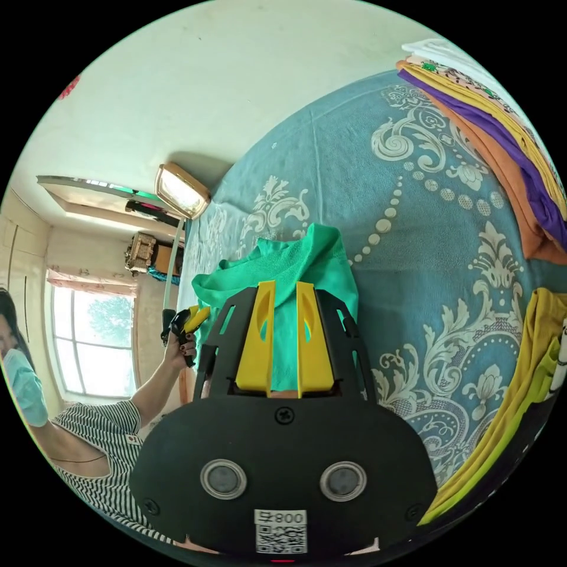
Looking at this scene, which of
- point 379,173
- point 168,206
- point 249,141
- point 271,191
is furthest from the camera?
point 168,206

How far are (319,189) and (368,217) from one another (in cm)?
12.5

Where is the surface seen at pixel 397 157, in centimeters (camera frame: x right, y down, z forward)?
(17.1, -19.8, 17.1)

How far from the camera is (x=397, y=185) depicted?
17.5 centimetres

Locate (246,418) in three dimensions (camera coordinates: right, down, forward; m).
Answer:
(-0.013, 0.042, 0.043)

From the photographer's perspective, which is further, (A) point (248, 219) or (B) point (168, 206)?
(B) point (168, 206)

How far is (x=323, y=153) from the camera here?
27.8cm

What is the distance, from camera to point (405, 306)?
6.34 inches

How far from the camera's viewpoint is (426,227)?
14.8 cm

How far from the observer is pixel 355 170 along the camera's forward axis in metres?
0.227

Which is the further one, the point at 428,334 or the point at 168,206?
the point at 168,206

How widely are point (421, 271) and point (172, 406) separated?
4517 millimetres

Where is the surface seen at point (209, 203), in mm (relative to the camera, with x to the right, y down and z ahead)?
(-443, -487, 832)

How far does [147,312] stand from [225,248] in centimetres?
323.9

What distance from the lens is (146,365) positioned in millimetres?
2462

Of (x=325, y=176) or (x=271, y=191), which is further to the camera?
(x=271, y=191)

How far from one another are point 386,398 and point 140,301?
368.8 cm

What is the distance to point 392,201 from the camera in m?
0.182

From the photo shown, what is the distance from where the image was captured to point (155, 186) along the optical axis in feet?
2.499

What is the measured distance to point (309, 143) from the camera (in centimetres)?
31.0

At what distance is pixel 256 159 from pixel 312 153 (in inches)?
12.12

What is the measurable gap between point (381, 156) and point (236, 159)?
742 mm

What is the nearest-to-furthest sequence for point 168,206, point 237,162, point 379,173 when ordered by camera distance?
point 379,173
point 237,162
point 168,206
